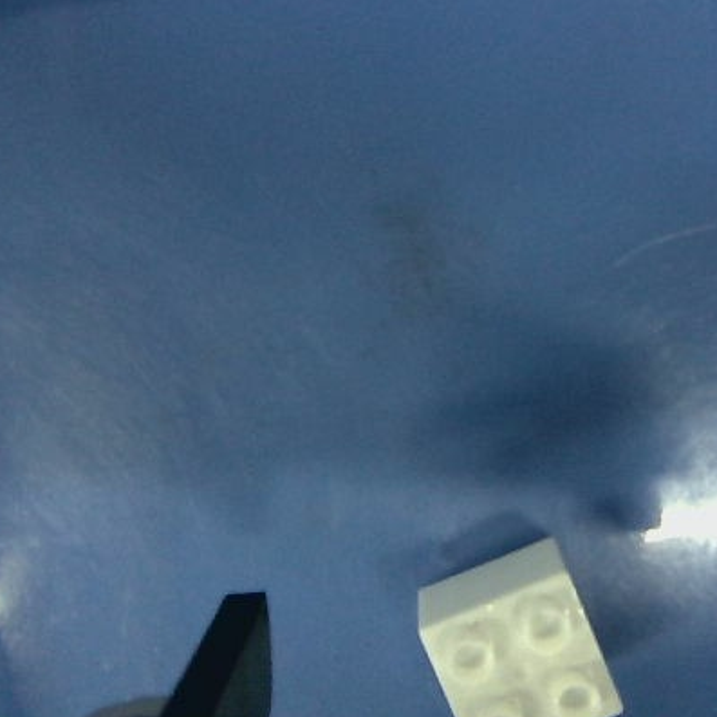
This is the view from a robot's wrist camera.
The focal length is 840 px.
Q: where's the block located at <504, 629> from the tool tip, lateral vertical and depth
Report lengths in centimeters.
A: 0.2 cm left; 0.7 cm down; 0.5 cm forward
